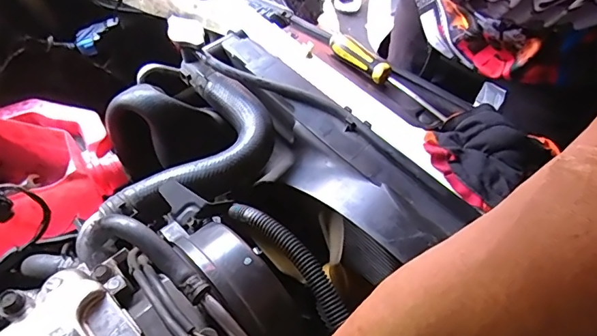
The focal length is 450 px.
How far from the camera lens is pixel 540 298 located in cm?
14.6

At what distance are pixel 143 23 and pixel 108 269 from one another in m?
0.48

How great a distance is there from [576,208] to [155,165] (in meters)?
0.57

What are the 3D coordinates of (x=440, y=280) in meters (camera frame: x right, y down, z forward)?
(0.055, 0.044, 0.176)

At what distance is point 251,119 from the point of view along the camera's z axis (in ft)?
1.72

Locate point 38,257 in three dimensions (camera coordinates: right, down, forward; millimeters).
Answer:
(-284, 97, 492)

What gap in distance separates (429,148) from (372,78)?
0.512 ft

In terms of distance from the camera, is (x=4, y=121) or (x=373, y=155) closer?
(x=373, y=155)

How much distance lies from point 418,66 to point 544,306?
0.65 metres

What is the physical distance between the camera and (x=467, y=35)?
0.59 m

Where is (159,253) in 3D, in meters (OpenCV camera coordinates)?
(-0.108, 0.066, 0.349)

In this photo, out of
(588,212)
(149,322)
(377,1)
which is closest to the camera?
(588,212)

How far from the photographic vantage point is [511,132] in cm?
54.4

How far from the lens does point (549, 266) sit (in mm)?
150

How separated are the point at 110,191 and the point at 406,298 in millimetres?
514

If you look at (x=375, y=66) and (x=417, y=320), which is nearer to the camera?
(x=417, y=320)

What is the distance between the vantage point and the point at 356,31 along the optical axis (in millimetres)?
2339

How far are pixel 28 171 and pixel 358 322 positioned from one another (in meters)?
0.64

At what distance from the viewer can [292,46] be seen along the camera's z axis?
102.3 centimetres

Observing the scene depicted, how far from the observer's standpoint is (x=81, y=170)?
21.71 inches

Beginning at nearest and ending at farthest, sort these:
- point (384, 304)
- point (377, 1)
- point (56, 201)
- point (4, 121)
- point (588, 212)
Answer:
point (588, 212) → point (384, 304) → point (56, 201) → point (4, 121) → point (377, 1)

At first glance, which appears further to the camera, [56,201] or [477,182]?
[56,201]

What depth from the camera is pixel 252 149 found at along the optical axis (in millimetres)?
505
